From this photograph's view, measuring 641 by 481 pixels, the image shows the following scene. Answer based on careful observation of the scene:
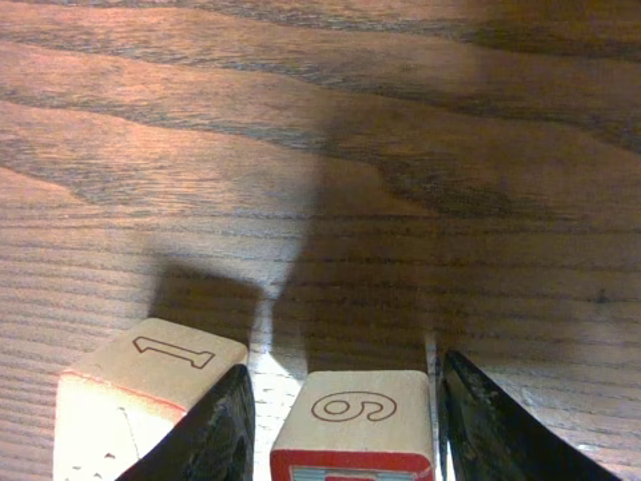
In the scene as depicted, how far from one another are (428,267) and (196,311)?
5.9cm

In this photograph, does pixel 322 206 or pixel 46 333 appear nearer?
pixel 322 206

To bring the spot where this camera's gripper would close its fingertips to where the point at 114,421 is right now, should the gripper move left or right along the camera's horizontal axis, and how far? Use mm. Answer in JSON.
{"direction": "left", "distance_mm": 44}

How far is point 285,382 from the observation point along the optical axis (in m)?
0.111

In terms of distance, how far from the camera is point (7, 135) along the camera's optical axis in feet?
0.379

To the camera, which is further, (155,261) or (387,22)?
(155,261)

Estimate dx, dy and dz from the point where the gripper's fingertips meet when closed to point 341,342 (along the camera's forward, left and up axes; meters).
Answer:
(0.011, -0.002, 0.010)

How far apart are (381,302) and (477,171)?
3.7 centimetres

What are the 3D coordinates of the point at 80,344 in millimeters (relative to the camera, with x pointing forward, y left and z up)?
(122, 67, -29)

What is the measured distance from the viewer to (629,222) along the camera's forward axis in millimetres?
87

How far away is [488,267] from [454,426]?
0.034 meters

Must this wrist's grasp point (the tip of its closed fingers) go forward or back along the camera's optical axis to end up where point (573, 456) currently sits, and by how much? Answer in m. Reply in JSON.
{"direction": "back", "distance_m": 0.040}

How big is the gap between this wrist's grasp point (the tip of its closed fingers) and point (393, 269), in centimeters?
3.1

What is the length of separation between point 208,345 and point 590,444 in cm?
9.2

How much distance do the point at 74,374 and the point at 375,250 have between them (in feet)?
0.222

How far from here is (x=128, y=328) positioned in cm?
11.8

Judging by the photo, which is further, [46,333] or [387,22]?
[46,333]

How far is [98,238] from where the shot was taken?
0.115 meters

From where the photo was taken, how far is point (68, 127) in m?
0.111

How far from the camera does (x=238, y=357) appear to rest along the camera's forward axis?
0.347 feet

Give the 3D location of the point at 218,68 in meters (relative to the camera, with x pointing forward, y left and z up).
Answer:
(0.100, 0.023, 0.040)

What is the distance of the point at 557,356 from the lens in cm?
9.5

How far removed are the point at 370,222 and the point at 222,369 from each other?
0.155 feet

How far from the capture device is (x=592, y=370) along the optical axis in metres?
0.094

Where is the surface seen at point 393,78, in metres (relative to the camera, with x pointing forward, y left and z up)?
(0.092, -0.016, 0.035)
